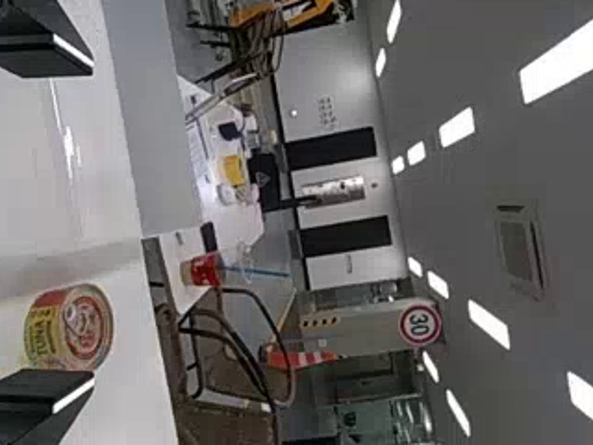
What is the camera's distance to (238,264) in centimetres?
95.5

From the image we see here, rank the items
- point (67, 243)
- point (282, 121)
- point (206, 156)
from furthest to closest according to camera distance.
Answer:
point (282, 121) > point (206, 156) > point (67, 243)

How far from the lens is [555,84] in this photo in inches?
108.51

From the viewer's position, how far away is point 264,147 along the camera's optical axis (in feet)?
6.319

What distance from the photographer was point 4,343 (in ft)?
0.967

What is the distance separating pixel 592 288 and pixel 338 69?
598.1 cm

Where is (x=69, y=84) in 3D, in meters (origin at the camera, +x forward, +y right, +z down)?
(0.422, -0.244, -0.148)

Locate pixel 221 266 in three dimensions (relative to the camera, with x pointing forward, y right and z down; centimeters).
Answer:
(92.5, -17.4, 10.0)

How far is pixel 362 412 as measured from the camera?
27.476 feet

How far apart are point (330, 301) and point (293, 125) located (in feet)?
12.022

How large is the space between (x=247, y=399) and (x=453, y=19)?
4294 millimetres

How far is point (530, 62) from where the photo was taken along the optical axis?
3023 mm

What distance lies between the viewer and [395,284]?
8.386 m

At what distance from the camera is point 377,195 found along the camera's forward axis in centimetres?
815.2

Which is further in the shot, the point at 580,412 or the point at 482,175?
the point at 482,175

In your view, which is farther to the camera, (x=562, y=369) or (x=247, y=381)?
(x=562, y=369)

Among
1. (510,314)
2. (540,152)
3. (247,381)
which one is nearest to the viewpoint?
(247,381)

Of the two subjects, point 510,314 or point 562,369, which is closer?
point 562,369

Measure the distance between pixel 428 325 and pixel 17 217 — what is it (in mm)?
4580

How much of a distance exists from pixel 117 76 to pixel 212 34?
4.283 metres

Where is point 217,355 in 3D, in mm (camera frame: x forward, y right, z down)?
(1837, -363, 608)

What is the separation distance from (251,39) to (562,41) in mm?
2389

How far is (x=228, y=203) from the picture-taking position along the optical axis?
4.501 feet
